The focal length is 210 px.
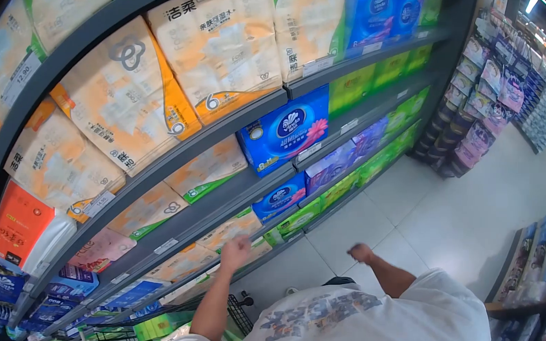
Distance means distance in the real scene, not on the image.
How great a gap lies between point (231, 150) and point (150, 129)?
0.33 m

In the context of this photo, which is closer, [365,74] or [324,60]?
[324,60]

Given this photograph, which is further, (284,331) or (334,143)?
(334,143)

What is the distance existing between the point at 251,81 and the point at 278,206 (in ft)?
2.16

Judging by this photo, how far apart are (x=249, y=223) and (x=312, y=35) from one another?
0.80 m

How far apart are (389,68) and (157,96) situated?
0.94 m

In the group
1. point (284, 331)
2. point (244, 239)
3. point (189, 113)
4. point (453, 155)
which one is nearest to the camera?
point (284, 331)

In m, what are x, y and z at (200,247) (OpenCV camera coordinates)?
(-0.308, 0.320, 0.813)

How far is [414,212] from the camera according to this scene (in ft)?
4.56

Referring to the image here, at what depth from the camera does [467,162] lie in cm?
108.9

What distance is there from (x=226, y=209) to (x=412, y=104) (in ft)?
3.87

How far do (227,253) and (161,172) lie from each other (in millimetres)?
275

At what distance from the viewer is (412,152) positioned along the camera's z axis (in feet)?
5.22

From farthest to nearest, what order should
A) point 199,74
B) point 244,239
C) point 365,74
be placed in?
1. point 365,74
2. point 244,239
3. point 199,74

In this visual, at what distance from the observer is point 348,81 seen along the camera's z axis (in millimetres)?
713

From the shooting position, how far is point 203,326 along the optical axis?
33.4cm

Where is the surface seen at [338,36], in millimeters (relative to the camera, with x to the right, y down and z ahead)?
(159, -343, 439)

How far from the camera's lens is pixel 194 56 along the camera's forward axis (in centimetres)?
30.8

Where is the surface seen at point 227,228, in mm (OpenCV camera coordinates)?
(-188, 237, 841)

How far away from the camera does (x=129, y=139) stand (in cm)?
33.5

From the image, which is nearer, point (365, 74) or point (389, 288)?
point (389, 288)

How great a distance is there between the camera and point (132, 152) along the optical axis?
35.6 centimetres

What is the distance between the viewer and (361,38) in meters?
0.45
